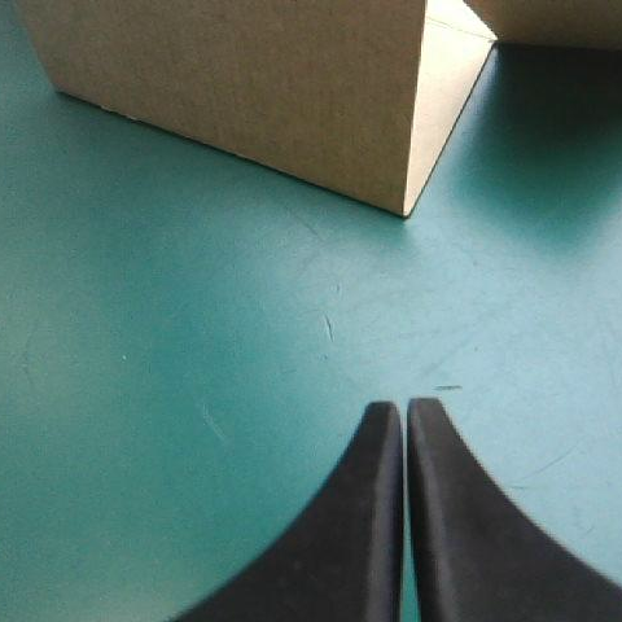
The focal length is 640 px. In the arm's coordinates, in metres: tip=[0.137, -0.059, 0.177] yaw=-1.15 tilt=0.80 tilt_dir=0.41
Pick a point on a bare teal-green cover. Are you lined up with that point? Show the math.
Bare teal-green cover: at (182, 390)
Spot straight below the gripper: (398, 509)
Error right in the picture ≈ -0.080 m
Error up in the picture ≈ 0.044 m
Picture right, in the arm's axes = (cos(yaw), sin(yaw)) = (cos(-1.15), sin(-1.15)) = (0.408, -0.913)
Picture up, in the arm's axes = (-sin(yaw), cos(yaw)) = (0.913, 0.408)
Move = error right × picture right + error up × picture up = -0.080 × (0.408, -0.913) + 0.044 × (0.913, 0.408) = (0.008, 0.091) m
New position = tip + move = (0.137, -0.059) + (0.008, 0.091) = (0.145, 0.032) m
Distance to move = √(0.008² + 0.091²) = 0.091 m
Lined up (within 0.02 m)? 0.091 ≥ 0.02, so no
